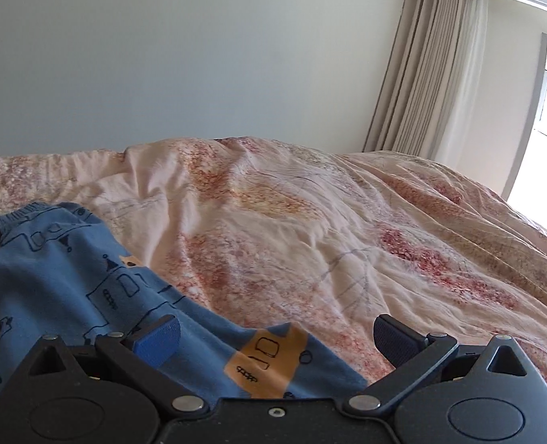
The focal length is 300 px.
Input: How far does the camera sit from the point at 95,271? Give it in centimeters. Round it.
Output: About 17cm.
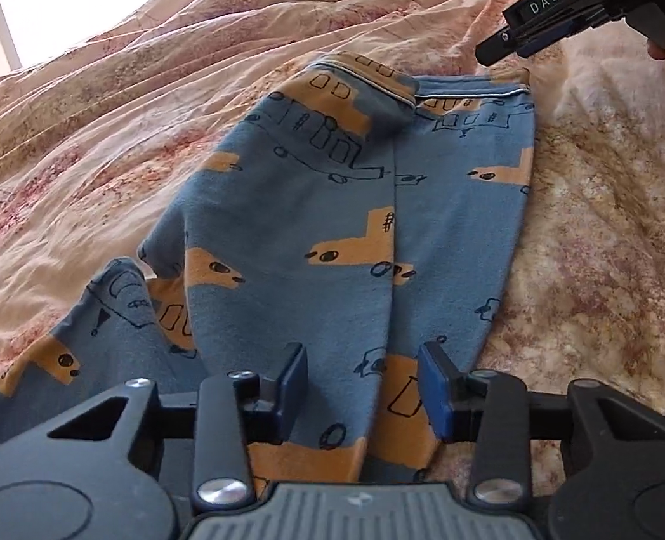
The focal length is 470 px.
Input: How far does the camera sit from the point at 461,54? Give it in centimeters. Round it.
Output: About 40cm.
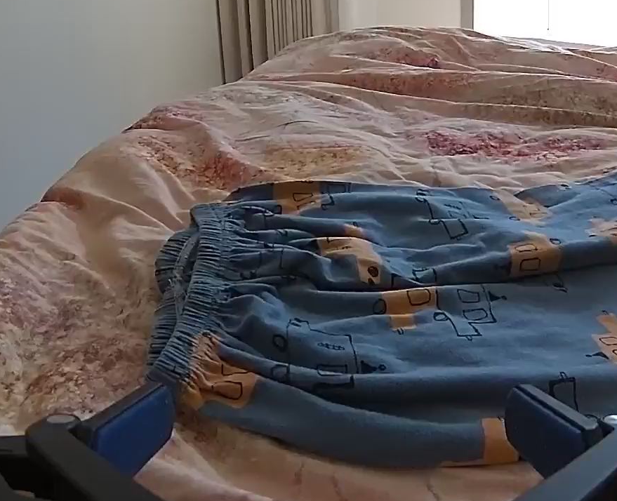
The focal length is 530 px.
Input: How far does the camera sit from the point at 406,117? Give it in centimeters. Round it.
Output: About 78cm.
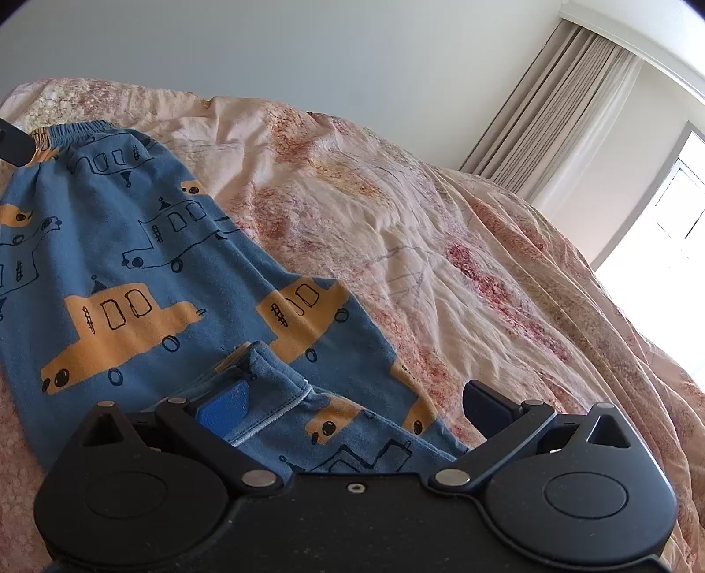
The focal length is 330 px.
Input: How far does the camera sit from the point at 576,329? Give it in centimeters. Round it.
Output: About 48cm.
